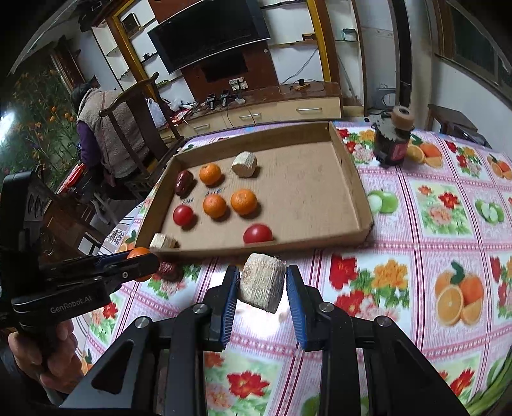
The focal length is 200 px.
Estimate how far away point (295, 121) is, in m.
1.680
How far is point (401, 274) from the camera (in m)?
0.164
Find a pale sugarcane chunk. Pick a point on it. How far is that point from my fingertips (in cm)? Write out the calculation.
Where the fingertips would meet: at (263, 274), depth ≈ 12.9 cm
Pale sugarcane chunk: at (262, 279), depth ≈ 10.7 cm
Ahead = object depth - fingertip depth = 10.7 - 12.9 = -2.2 cm
Right of the fingertips ≈ -0.1 cm
Down from the fingertips ≈ -0.3 cm
Total distance = √(ahead² + right² + down²) = √((-2.2)² + (-0.1)² + (-0.3)²) = 2.2 cm
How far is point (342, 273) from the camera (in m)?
0.187
